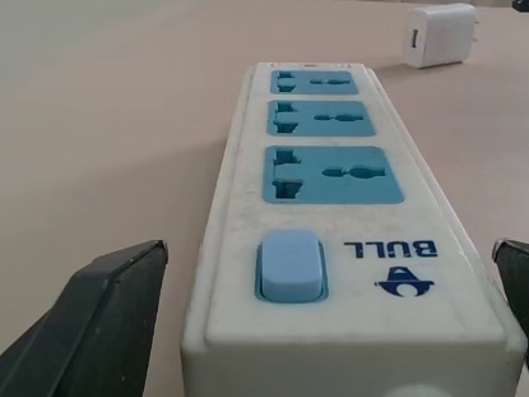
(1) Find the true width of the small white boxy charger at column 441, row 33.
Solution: I'd say 4.9 centimeters.
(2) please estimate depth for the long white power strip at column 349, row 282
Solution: Roughly 9.2 centimeters.
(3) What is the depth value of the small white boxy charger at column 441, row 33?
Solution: Its depth is about 33.0 centimeters.
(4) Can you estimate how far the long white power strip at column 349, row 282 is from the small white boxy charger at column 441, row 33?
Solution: 29.0 centimeters or so.
